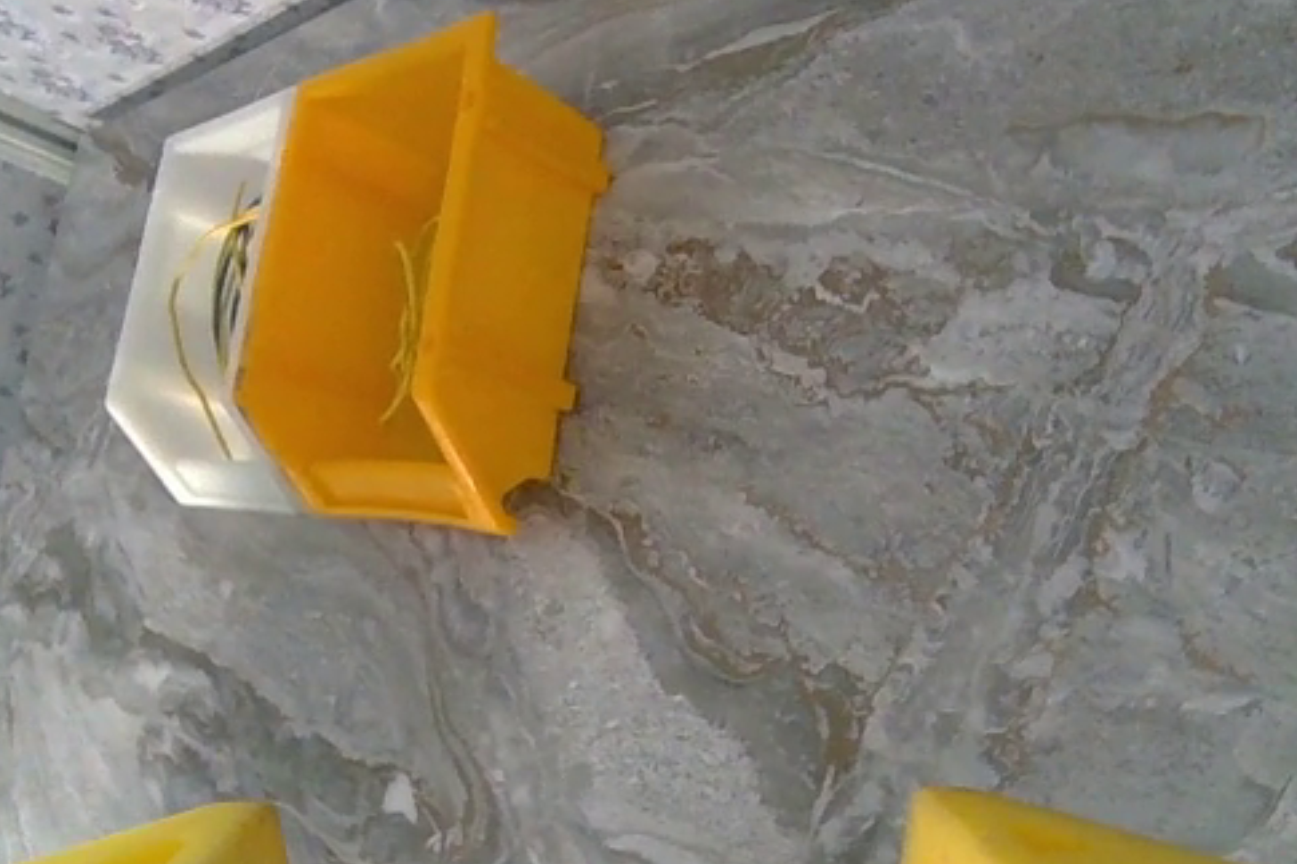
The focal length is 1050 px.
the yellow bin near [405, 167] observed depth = 0.469 m
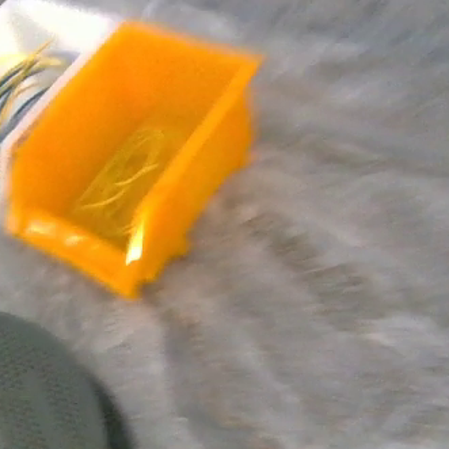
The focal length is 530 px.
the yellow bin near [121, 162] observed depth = 0.428 m
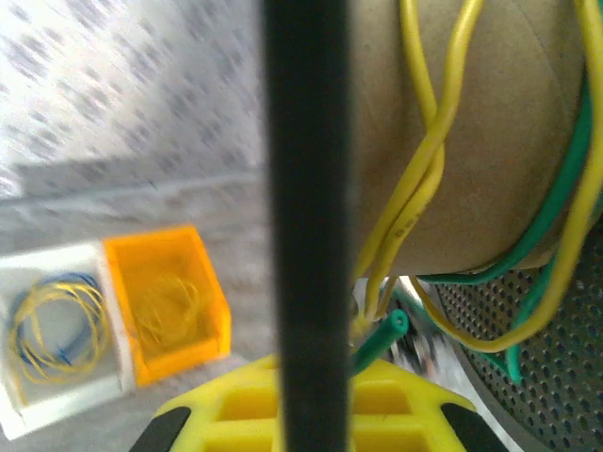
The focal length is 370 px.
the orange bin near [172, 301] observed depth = 0.521 m
